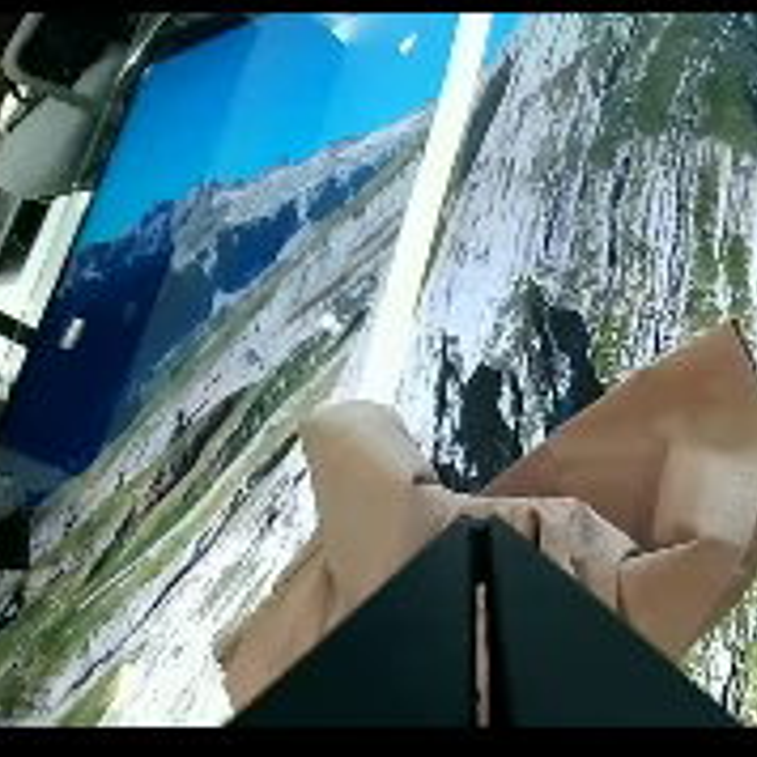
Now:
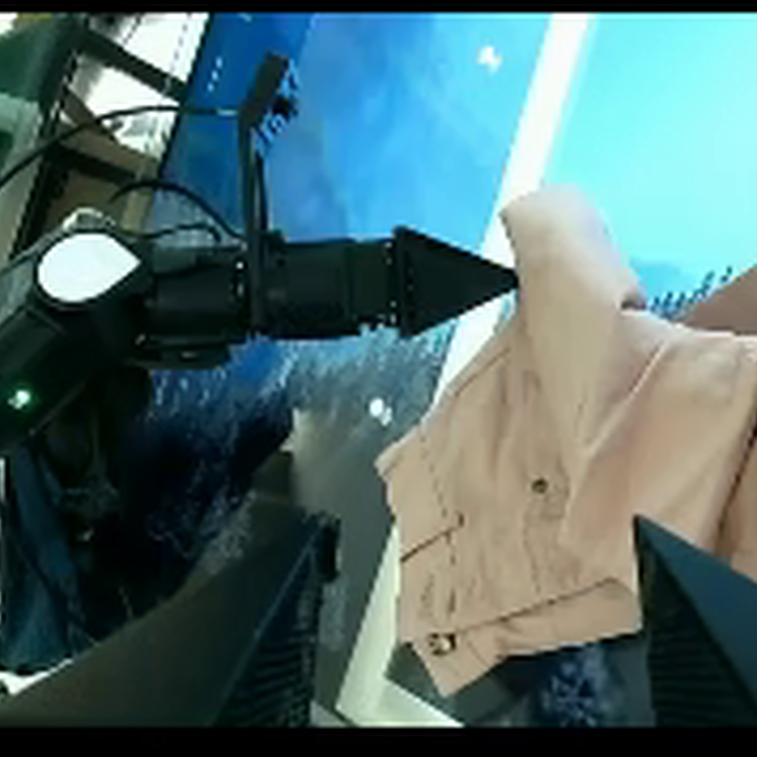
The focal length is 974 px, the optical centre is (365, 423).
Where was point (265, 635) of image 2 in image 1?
on the gripper
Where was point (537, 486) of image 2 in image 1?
hidden
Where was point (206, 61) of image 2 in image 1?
[55, 307]
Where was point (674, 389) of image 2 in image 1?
hidden
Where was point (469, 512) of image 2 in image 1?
hidden
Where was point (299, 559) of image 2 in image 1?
on the gripper
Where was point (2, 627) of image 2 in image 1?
out of view
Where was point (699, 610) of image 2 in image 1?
on the gripper
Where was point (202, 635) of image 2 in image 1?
on the gripper
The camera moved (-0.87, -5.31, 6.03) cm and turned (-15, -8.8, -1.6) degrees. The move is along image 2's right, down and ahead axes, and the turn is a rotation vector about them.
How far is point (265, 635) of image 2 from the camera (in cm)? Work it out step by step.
In image 1: it moves with the camera, so can't triangulate
Estimated depth ≈ 12.8 cm
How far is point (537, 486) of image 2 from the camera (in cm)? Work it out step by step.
In image 1: hidden, so can't triangulate
Estimated depth ≈ 56.6 cm
